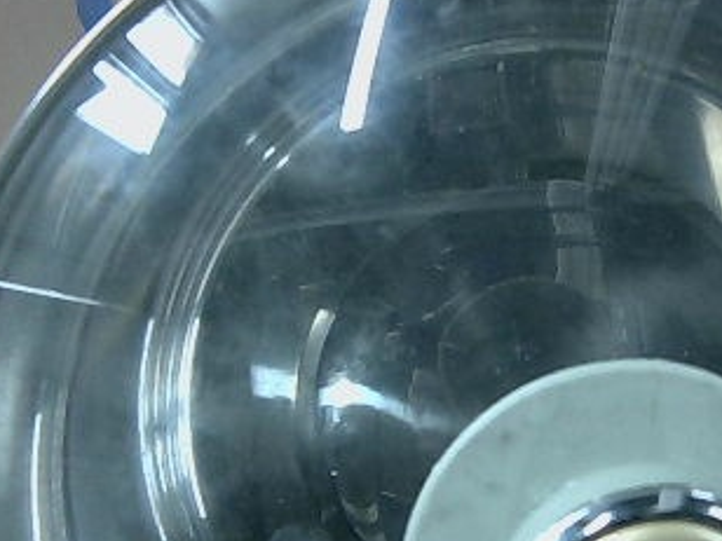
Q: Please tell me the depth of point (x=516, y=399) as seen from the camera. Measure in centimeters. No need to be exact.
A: 16 centimeters
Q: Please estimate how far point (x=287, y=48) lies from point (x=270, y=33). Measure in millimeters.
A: 4 millimeters
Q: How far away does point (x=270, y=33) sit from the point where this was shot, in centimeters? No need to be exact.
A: 21 centimeters
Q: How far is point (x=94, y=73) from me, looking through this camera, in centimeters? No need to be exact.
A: 20 centimeters
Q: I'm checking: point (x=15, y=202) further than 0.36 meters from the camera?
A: No
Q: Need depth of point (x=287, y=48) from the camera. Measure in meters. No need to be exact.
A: 0.21 meters
